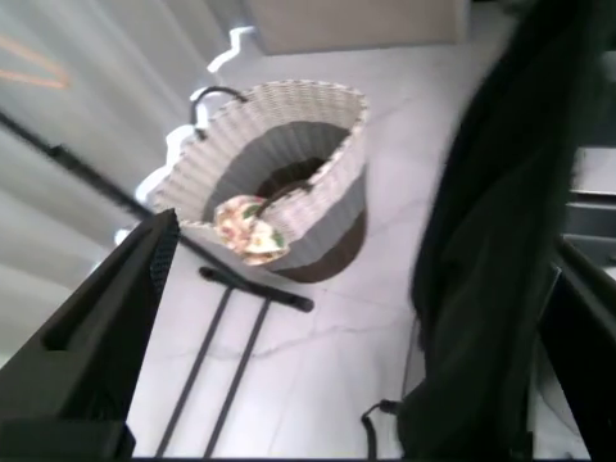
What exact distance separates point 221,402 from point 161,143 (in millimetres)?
963

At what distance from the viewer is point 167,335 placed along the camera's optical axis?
4.355 ft

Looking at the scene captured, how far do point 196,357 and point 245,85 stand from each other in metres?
1.112

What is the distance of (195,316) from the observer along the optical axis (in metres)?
1.329

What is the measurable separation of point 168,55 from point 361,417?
135.3 centimetres

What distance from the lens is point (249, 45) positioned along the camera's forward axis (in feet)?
6.041

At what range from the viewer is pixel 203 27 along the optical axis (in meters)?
1.613

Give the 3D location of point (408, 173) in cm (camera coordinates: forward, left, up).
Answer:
(132.1, -31.7, 17.9)

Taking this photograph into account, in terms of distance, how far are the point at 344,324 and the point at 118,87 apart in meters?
1.039

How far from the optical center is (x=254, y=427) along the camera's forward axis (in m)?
1.121

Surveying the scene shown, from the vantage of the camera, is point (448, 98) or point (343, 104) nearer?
point (343, 104)

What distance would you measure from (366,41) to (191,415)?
1438mm

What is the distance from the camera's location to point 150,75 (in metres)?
1.455

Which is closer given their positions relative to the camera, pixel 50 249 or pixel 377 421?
pixel 377 421

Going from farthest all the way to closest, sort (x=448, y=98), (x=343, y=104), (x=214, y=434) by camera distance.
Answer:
1. (x=448, y=98)
2. (x=214, y=434)
3. (x=343, y=104)

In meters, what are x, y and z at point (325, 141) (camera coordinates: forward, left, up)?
(1.148, -0.048, 0.244)

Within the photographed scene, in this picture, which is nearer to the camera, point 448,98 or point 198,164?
point 198,164

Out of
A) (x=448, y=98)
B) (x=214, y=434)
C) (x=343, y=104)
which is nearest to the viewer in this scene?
(x=343, y=104)

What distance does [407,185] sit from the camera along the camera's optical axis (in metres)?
1.302

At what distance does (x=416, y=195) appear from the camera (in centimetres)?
127.7

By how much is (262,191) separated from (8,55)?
2.407ft

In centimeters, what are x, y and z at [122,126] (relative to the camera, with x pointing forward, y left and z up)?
(141.0, 62.9, 35.5)

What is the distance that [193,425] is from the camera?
46.23 inches
